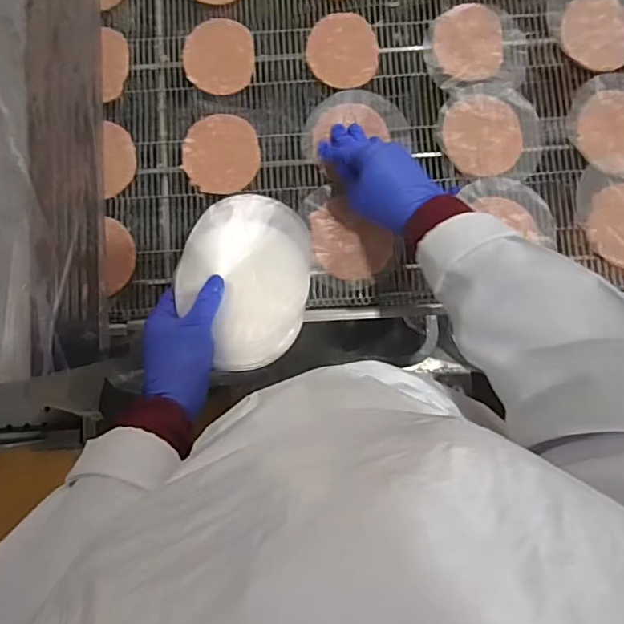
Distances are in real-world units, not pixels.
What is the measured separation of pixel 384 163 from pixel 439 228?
9.1 centimetres

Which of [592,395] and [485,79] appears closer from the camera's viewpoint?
[592,395]

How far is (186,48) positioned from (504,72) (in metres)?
0.377

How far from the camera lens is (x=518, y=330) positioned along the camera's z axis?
1.301 ft

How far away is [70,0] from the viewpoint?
0.465 meters

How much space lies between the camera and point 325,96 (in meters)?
0.585

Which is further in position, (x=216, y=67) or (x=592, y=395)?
(x=216, y=67)

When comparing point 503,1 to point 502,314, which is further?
point 503,1

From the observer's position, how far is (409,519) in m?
0.188

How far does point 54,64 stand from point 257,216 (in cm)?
23.2

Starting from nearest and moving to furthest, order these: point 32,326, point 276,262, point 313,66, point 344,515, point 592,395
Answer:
point 344,515, point 592,395, point 32,326, point 276,262, point 313,66

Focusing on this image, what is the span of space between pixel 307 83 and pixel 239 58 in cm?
8.7

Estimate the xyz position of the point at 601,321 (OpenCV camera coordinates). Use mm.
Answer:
(193, 4, 361)

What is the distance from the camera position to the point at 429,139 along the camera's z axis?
1.933ft

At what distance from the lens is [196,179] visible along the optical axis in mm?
584

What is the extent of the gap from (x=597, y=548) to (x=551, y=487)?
27 millimetres

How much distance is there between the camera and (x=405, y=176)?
49.2 cm

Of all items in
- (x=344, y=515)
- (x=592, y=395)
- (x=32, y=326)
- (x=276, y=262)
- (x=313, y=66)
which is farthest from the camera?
(x=313, y=66)

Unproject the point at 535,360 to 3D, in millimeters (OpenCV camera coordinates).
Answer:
(149, 30, 364)

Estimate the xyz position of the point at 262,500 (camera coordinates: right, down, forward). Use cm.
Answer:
(-2.0, 7.2, 21.4)

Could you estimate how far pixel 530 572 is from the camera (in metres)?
0.181

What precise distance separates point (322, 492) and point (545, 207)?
19.55 inches

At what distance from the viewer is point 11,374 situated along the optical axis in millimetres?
386
